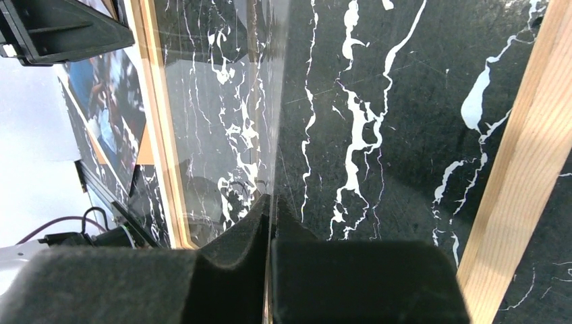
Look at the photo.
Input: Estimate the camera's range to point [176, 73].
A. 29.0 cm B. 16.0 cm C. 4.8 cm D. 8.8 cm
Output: A.
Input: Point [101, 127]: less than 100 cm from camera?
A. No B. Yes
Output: B.
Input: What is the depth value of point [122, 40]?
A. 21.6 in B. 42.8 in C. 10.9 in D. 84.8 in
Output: C.
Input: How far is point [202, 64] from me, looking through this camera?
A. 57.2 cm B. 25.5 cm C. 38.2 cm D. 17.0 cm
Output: B.
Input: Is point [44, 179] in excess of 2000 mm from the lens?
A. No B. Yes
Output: A.
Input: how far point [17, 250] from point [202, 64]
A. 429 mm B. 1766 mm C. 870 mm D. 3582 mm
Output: A.
